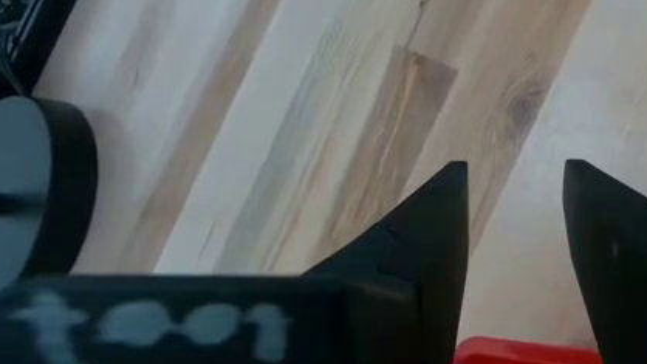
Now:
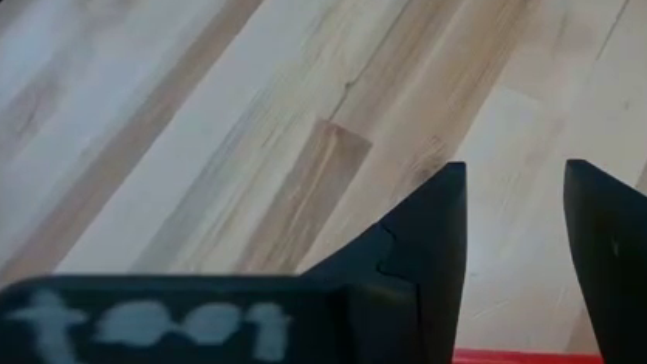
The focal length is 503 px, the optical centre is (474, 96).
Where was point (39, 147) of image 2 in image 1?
[148, 100]
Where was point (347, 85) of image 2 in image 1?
[422, 3]
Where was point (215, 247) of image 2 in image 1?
[308, 196]
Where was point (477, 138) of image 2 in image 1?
[583, 53]
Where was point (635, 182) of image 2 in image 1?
out of view
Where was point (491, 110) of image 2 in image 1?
[599, 14]
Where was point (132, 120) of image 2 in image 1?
[218, 65]
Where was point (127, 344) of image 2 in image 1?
on the gripper
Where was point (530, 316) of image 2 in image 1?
out of view
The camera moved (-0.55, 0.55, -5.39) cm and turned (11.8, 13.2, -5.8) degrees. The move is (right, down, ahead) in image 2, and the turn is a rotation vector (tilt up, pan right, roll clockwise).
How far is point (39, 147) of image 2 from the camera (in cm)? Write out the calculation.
In image 1: (148, 100)
Lens distortion: small
With the camera's turn undone = (148, 100) rotated by (-11.8, -13.2, 5.8) degrees = (-63, 170)
Parallax in x = -63 - 39 = -102 px
Pixels from centre = -63 - 474 = -537 px
Depth = (focal length × move right - pixels from centre × move ahead) / parallax = (503 × (-0.55) - (-537) × (-5.39)) / (-102) = (-276.65 - 2894.43) / (-102) = -3171.08 / (-102) = 31.1 cm
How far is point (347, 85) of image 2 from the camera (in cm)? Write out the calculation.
In image 1: (422, 3)
Lens distortion: small
With the camera's turn undone = (422, 3) rotated by (-11.8, -13.2, 5.8) degrees = (307, 95)
Parallax in x = 307 - 347 = -40 px
Pixels from centre = 307 - 474 = -167 px
Depth = (focal length × move right - pixels from centre × move ahead) / parallax = (503 × (-0.55) - (-167) × (-5.39)) / (-40) = (-276.65 - 900.13) / (-40) = -1176.78 / (-40) = 29.4 cm
